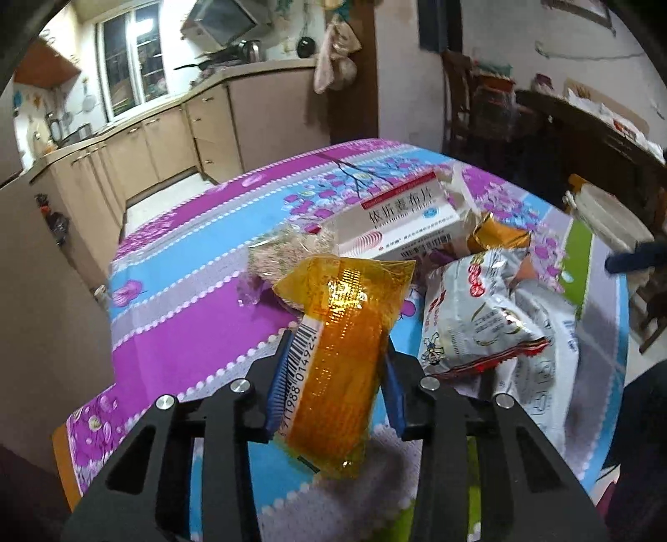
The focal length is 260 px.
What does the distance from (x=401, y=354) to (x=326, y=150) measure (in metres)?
0.467

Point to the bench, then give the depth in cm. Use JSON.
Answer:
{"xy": [179, 299], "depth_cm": 19.9}

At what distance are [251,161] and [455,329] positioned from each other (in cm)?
116.8

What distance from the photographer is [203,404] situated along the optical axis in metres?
0.064

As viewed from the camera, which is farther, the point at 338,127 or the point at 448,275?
the point at 338,127

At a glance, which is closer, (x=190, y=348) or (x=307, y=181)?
(x=190, y=348)

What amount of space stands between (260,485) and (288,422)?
2.59 inches

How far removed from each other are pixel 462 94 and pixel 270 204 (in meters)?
1.748

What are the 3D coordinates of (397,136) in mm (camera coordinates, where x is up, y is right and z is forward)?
(721, 321, 1162)

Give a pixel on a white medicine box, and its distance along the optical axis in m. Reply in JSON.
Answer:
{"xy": [400, 227], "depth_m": 0.172}

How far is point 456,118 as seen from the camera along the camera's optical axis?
133.9cm

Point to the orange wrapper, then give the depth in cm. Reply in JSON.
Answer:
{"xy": [339, 363], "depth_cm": 8.7}

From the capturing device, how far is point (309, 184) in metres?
0.346

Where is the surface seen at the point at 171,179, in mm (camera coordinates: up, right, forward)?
(945, -1619, 2002)

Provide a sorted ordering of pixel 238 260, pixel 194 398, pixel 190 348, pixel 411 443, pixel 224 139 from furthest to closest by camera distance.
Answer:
1. pixel 224 139
2. pixel 238 260
3. pixel 190 348
4. pixel 194 398
5. pixel 411 443

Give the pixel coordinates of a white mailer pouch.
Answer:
(554, 371)

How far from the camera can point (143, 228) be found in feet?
1.009

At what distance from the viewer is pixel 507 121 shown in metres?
1.221

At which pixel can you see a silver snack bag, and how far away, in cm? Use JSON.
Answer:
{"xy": [472, 321], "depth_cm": 11.6}

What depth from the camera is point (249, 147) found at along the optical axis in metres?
1.004

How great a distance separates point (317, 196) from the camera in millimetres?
315

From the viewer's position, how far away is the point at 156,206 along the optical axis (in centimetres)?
168.4
